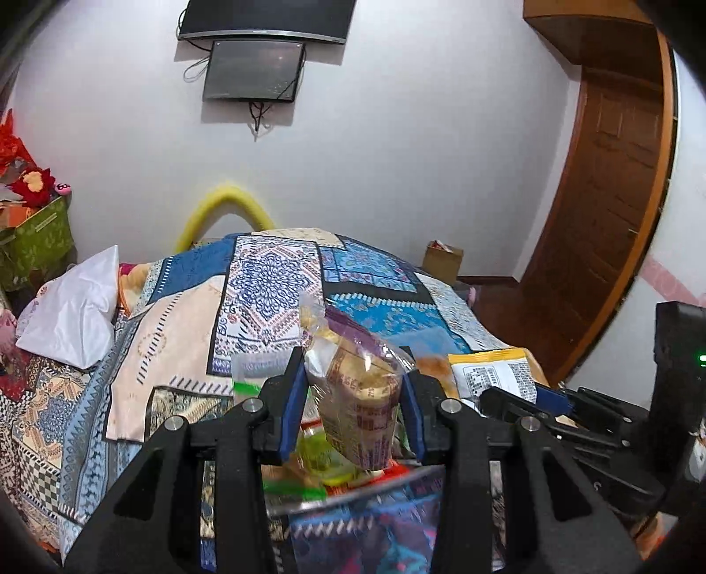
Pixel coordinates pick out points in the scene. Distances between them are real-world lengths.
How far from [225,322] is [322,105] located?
41.95 inches

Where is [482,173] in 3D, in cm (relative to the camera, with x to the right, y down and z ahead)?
(77.0, -67.1, 140.1)

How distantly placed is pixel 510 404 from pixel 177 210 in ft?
4.532

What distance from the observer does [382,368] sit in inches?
4.01

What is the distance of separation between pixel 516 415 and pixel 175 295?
514 millimetres

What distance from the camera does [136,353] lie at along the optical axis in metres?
0.288

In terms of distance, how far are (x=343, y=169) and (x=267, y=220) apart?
0.430 m

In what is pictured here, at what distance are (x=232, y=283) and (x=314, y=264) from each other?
15.2cm

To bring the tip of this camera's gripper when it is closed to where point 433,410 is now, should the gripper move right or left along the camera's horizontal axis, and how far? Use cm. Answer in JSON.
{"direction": "right", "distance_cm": 2.6}

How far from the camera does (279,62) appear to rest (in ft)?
2.556

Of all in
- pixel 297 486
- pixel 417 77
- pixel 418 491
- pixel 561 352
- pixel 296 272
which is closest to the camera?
pixel 297 486

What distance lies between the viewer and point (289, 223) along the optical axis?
128.0cm

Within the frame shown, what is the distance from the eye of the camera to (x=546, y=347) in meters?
1.462

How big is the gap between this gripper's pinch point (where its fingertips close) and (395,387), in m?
0.038

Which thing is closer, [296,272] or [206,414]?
[206,414]

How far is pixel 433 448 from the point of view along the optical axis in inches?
2.48

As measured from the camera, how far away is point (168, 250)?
114.2 centimetres

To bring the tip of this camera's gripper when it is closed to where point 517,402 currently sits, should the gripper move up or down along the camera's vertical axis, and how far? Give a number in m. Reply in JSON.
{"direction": "down", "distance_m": 0.037}

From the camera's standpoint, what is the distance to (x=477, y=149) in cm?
130.2

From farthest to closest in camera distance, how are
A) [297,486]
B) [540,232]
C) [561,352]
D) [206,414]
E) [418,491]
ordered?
[540,232] → [561,352] → [206,414] → [418,491] → [297,486]

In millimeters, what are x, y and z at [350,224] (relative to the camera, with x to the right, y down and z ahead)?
(-18, -311, 1382)

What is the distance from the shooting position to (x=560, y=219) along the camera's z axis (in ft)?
5.025

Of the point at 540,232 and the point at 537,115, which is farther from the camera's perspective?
the point at 540,232

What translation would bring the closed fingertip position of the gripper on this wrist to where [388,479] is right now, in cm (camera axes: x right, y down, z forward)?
(2.9, 12.7, 5.3)

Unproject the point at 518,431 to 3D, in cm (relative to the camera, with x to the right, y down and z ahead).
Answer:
(4.9, 4.4, 6.2)

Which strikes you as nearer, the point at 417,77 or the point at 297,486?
the point at 297,486

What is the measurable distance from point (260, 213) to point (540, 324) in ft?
6.450
